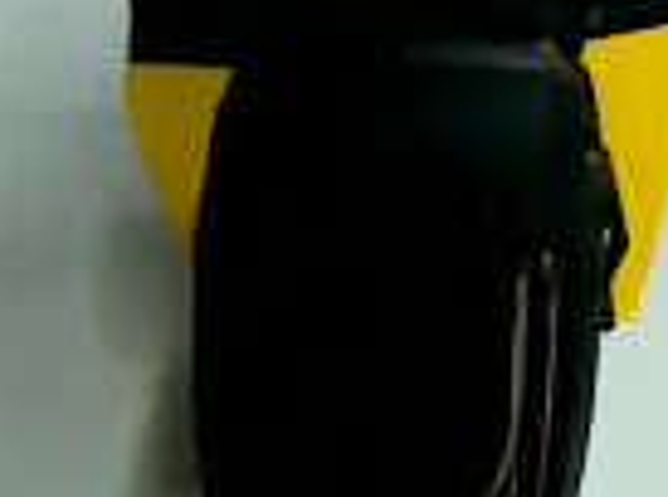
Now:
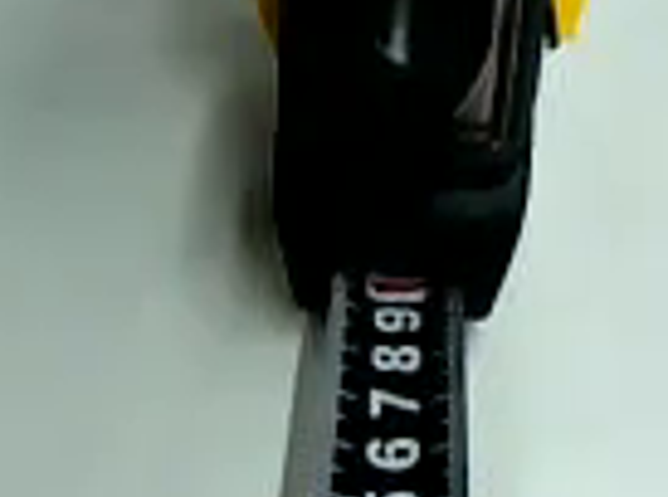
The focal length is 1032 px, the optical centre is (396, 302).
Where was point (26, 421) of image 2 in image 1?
out of view
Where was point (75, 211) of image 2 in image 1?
out of view
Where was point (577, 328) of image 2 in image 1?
out of view
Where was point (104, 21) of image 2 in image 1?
[44, 252]
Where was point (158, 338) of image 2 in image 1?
out of view
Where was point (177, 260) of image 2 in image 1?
out of view
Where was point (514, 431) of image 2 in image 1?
out of view
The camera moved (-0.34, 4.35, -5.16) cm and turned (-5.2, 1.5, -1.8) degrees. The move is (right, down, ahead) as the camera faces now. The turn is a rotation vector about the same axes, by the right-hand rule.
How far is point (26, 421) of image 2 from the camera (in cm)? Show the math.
Same point in image 1: out of view, so can't triangulate
Estimated depth ≈ 17.4 cm
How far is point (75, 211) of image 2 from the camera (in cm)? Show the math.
Same point in image 1: out of view, so can't triangulate
Estimated depth ≈ 21.3 cm
